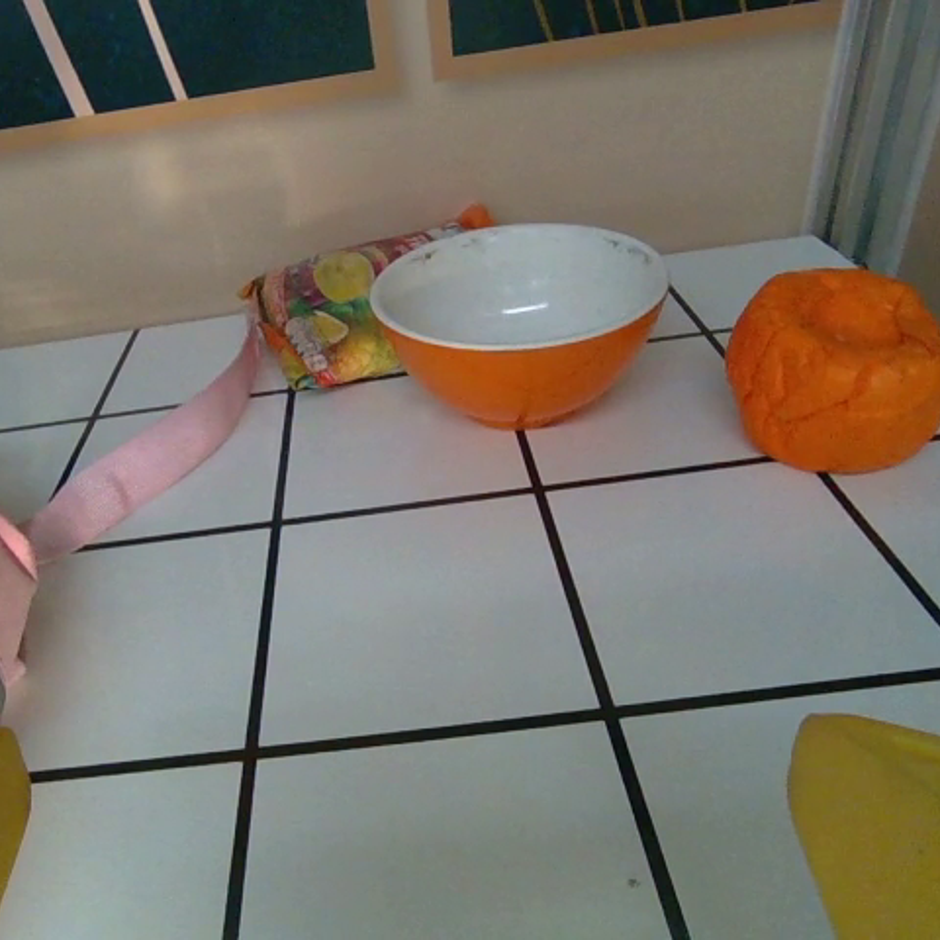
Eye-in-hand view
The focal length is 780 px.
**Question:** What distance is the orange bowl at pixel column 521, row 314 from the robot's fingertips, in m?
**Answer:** About 0.281 m from the orange bowl at pixel column 521, row 314.

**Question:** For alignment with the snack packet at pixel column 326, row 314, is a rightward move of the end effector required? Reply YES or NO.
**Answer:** NO

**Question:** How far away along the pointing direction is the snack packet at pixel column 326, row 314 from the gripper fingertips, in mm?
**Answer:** 303 mm ahead.

